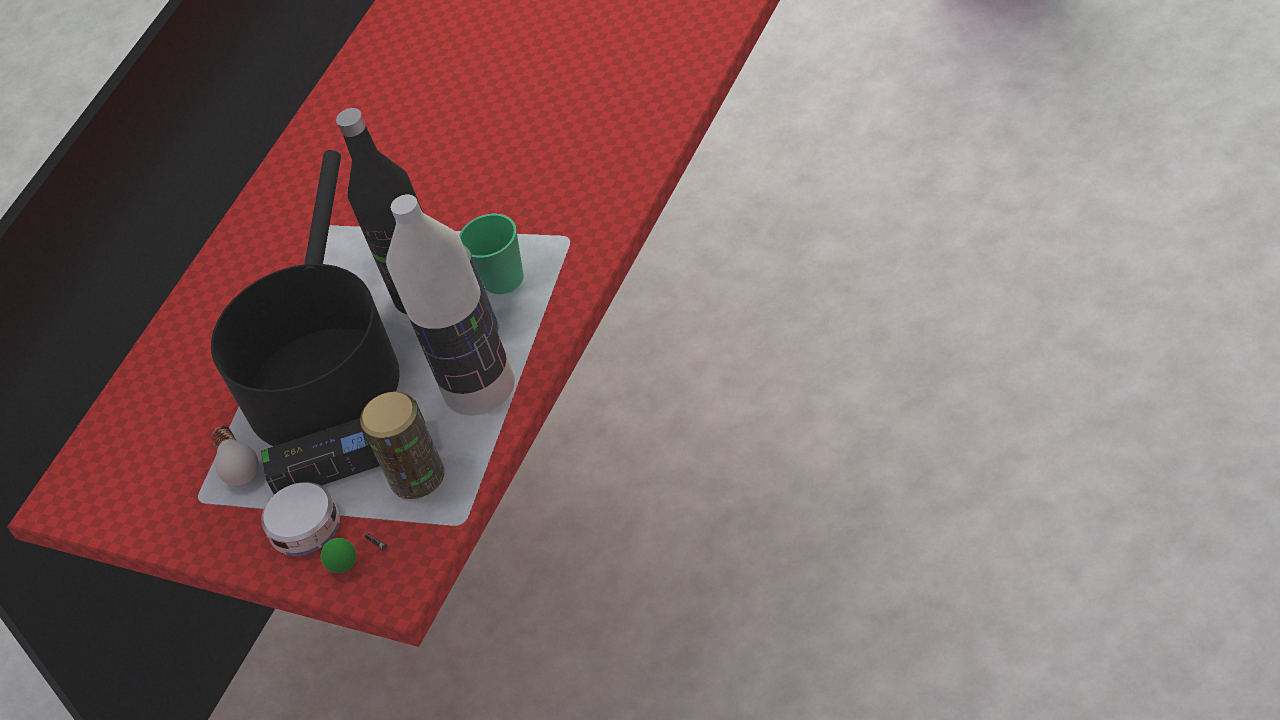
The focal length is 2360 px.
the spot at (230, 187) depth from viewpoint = 3.3 m.
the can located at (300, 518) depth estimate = 2.7 m.
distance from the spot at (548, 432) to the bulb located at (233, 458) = 1.0 m.
